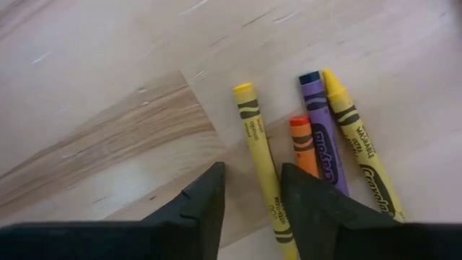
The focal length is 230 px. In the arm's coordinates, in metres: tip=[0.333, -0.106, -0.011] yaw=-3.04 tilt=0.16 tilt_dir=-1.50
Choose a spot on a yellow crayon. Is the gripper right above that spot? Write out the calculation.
Yellow crayon: pixel (259, 155)
Going straight down, the gripper lands at: (254, 172)
Offset right in the image ≈ 0.001 m
Offset up in the image ≈ 0.010 m
Image right, in the arm's axes = (cos(yaw), sin(yaw)) = (cos(-3.04), sin(-3.04)) = (-0.995, -0.101)
Image up, in the arm's axes = (-sin(yaw), cos(yaw)) = (0.101, -0.995)
Move = offset right · image right + offset up · image up = 0.001 · (-0.995, -0.101) + 0.010 · (0.101, -0.995) = (0.000, -0.010) m
Goal = tip + move = (0.333, -0.106) + (0.000, -0.010) = (0.333, -0.116) m
Length of the move = √(0.000² + (-0.010)²) = 0.010 m
Lined up (within 0.02 m)? 0.010 < 0.02, so yes
